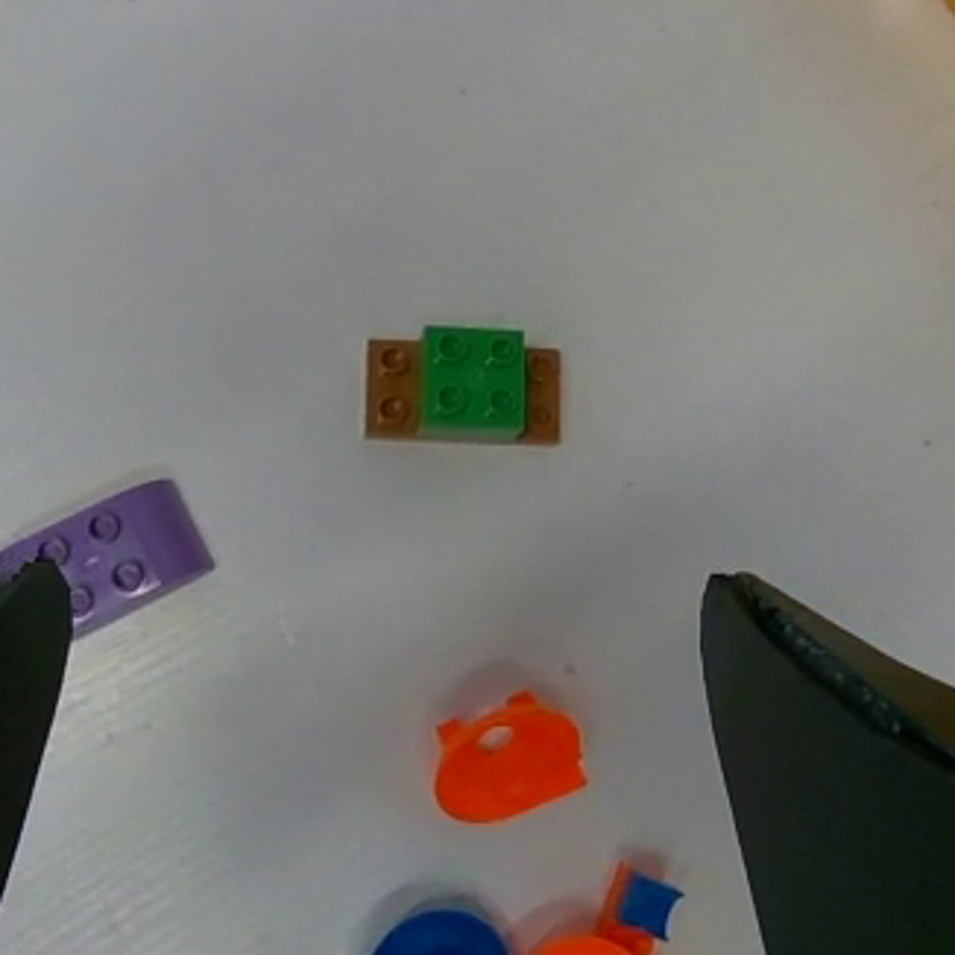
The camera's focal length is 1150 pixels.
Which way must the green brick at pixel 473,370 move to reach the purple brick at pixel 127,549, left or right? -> left
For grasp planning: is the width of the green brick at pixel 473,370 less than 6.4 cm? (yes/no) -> yes
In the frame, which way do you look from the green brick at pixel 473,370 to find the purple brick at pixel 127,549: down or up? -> down
